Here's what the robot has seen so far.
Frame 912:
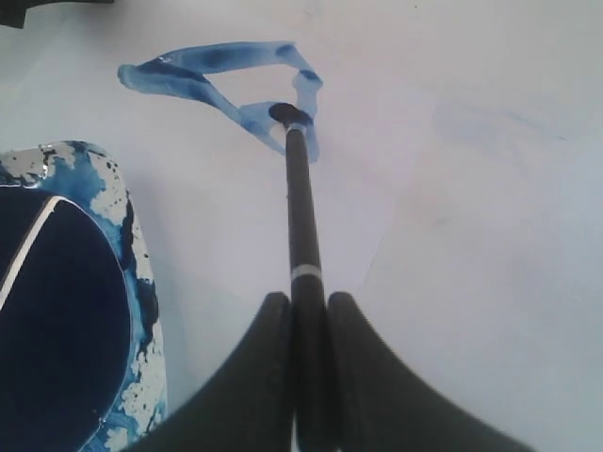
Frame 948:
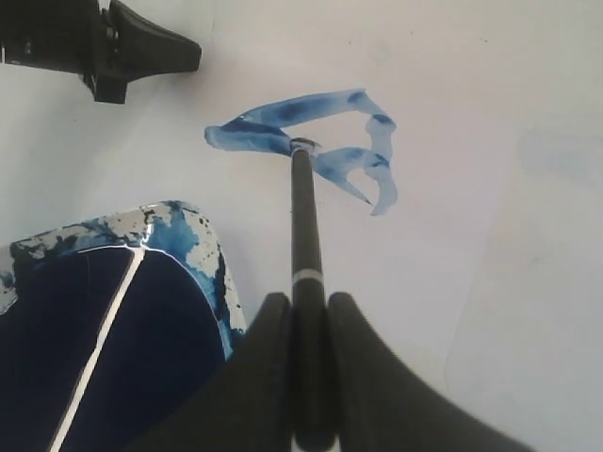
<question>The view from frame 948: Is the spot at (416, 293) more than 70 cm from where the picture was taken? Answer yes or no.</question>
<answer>no</answer>
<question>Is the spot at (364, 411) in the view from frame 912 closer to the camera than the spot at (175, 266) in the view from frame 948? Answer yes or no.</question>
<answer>yes</answer>
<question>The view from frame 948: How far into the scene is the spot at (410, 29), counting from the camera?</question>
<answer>about 41.3 cm</answer>
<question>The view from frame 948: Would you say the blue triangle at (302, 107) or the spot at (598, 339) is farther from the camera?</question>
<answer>the blue triangle at (302, 107)</answer>
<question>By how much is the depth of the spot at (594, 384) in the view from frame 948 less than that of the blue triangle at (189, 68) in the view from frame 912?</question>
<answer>6.9 cm</answer>
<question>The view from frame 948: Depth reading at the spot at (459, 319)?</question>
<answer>about 32.6 cm</answer>
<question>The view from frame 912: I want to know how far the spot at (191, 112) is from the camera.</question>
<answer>about 36.3 cm</answer>
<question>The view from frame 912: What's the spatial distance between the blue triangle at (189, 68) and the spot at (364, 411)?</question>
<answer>about 35.0 cm</answer>
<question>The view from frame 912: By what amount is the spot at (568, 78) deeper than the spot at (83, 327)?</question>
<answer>about 8.2 cm</answer>
